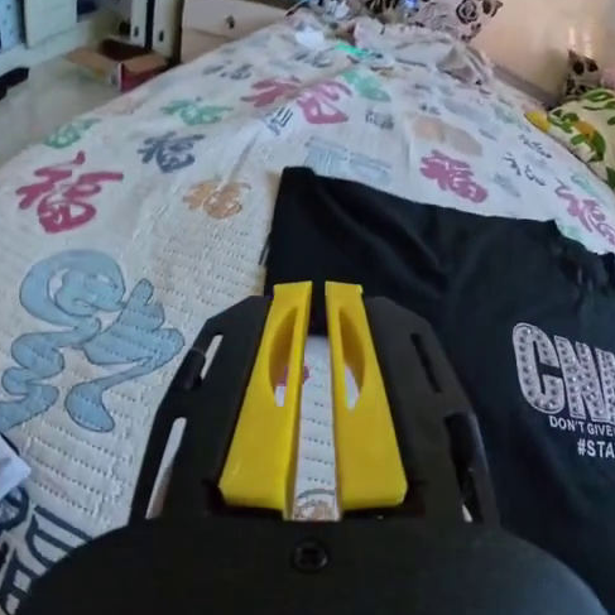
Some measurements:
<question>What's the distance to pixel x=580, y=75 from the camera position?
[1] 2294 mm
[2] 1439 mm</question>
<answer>[2] 1439 mm</answer>
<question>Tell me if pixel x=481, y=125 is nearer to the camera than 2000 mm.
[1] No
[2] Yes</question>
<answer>[2] Yes</answer>
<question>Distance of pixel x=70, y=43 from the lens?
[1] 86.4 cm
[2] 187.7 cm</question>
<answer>[2] 187.7 cm</answer>
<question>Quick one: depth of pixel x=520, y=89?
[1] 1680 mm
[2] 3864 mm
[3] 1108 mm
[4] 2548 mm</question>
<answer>[1] 1680 mm</answer>
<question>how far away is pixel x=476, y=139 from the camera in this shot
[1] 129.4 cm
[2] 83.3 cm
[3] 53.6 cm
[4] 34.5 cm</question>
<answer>[2] 83.3 cm</answer>
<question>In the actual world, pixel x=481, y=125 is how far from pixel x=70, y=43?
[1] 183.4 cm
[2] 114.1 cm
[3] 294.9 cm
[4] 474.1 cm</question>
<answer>[3] 294.9 cm</answer>
